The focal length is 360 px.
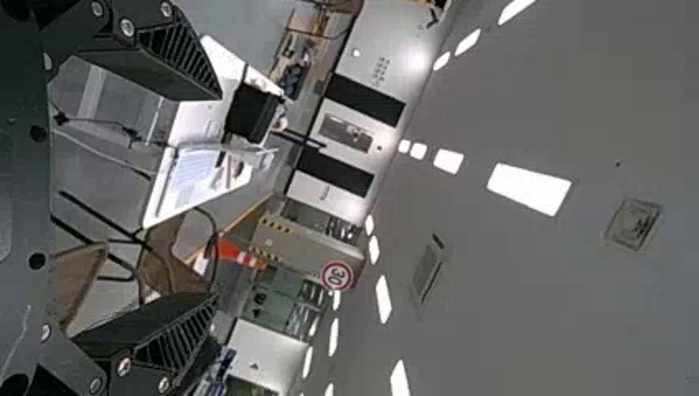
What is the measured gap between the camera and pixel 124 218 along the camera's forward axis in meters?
2.29

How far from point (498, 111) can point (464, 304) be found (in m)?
2.24

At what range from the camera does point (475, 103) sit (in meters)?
4.95

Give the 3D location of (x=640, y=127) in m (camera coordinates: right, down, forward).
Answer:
(1.669, -0.394, 2.034)

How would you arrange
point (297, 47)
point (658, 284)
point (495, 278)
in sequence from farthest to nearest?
point (297, 47)
point (495, 278)
point (658, 284)

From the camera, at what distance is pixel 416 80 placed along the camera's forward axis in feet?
30.48

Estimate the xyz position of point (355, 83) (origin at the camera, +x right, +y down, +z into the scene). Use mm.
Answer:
(129, -2944, 9294)

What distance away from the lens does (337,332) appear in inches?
301.61

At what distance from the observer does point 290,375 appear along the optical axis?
10.14 meters

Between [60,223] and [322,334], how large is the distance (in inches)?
337.81

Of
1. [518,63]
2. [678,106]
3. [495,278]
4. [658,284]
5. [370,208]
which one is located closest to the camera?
[658,284]

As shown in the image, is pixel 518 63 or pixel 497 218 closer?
pixel 497 218

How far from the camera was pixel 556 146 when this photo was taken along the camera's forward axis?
2.76m

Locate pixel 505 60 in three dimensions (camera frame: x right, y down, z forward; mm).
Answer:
(1960, -1722, 4489)

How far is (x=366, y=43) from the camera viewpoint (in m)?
9.16

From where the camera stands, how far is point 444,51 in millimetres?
8581

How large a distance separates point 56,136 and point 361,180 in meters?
8.29

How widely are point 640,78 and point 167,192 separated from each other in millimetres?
2703

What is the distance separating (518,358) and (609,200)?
3.667 ft

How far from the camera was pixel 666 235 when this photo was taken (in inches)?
64.63

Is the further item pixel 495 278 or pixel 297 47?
pixel 297 47

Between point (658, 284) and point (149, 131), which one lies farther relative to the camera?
point (149, 131)

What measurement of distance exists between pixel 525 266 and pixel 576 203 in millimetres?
560
